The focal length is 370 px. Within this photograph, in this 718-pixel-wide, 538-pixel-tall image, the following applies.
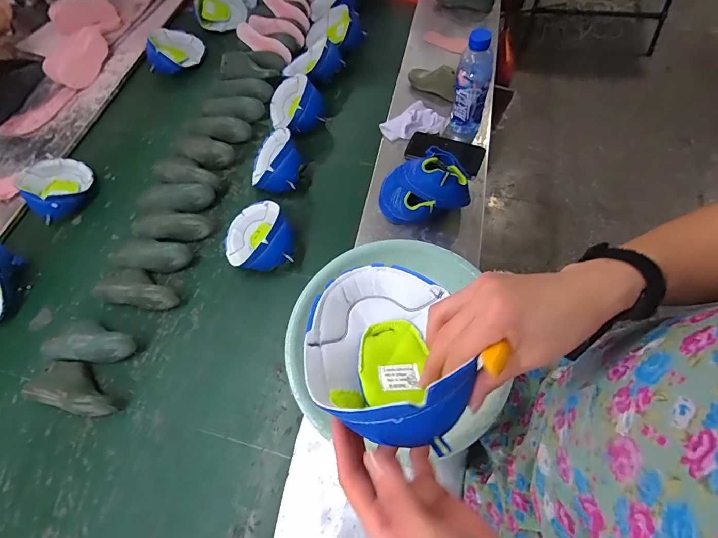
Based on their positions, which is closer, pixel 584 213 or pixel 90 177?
pixel 90 177

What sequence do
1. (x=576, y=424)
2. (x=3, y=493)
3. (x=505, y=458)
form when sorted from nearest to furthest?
(x=576, y=424), (x=505, y=458), (x=3, y=493)

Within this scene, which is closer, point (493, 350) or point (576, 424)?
point (493, 350)

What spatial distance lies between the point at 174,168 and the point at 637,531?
90.7cm

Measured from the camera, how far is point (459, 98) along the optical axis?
0.759m

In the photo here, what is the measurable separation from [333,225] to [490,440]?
1.648ft

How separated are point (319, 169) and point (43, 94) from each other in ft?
2.699

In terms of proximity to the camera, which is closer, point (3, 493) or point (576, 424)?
point (576, 424)

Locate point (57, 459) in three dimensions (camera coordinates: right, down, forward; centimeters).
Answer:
(-49.5, 31.3, 62.1)

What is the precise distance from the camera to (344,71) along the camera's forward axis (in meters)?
0.951

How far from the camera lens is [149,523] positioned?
1.855ft

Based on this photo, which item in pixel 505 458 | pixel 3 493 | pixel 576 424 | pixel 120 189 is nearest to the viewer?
pixel 576 424

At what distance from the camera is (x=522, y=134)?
171.2 centimetres

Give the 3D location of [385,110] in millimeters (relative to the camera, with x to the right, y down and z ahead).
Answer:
(68, -404, 930)

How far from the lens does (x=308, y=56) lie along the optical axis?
3.304 ft

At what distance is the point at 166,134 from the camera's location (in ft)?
3.076

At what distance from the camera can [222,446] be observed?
60.4 centimetres

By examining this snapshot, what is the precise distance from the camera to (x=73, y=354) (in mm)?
672

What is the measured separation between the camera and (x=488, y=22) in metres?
1.063

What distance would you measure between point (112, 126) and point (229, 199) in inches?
17.08

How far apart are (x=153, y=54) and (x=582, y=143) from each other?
5.715ft

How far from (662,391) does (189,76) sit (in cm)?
121.4

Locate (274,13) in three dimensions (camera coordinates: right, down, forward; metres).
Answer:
(-0.249, -0.762, 1.087)
